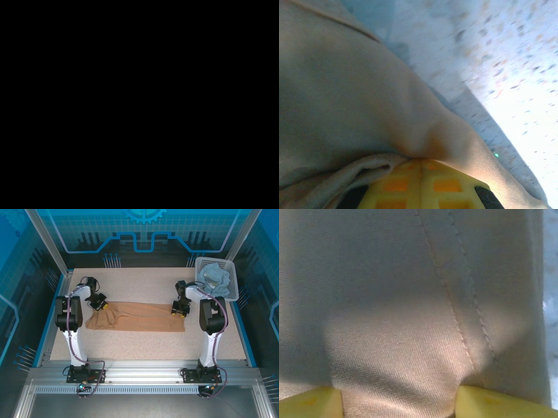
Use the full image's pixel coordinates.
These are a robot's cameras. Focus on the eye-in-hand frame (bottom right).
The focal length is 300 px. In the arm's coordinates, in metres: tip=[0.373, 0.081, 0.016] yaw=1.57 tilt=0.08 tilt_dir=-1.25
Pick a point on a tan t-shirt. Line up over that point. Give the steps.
Tan t-shirt: pixel (340, 237)
Where the gripper would land: (399, 399)
Gap right in the picture ≈ -0.013 m
Gap up in the picture ≈ 0.052 m
Picture right, in the arm's axes = (cos(yaw), sin(yaw)) = (cos(1.57), sin(1.57)) = (0.001, 1.000)
Picture up, in the arm's axes = (-sin(yaw), cos(yaw)) = (-1.000, 0.001)
Move = gap right * picture right + gap up * picture up = -0.013 * (0.001, 1.000) + 0.052 * (-1.000, 0.001) = (-0.052, -0.013) m
Target = tip + move = (0.373, 0.081) + (-0.052, -0.013) = (0.321, 0.068) m
Length of the move = sqrt((-0.052)^2 + (-0.013)^2) = 0.054 m
Lined up already (within 0.02 m)? 0.054 >= 0.02, so no
